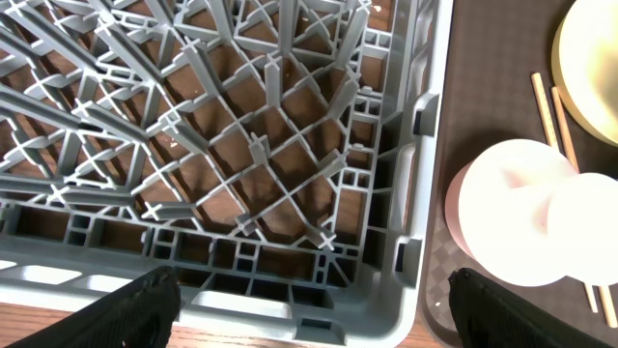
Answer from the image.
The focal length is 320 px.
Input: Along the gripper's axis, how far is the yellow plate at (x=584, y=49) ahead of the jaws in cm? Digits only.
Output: 26
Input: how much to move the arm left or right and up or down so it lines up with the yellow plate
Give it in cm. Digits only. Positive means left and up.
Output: -27, 5
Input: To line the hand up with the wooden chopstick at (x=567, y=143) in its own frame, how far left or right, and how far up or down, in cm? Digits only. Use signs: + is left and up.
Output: -26, -4
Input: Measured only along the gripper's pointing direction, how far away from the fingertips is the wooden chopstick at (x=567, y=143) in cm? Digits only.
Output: 22
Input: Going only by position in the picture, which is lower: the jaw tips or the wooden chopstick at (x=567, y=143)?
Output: the jaw tips
